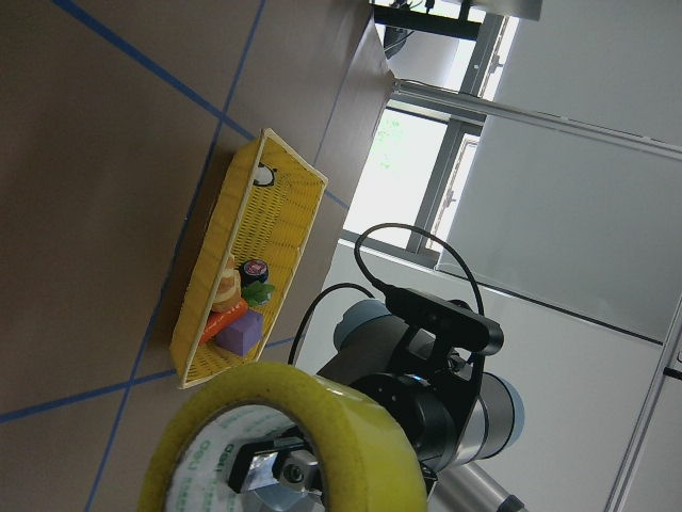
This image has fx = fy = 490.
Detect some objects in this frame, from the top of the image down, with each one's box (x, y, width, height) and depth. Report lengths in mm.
- yellow plastic basket: [170, 129, 157, 259], 951 mm
- green toy vegetable: [242, 281, 33, 26], 862 mm
- orange toy carrot: [199, 299, 49, 44], 794 mm
- purple cube: [215, 309, 48, 47], 845 mm

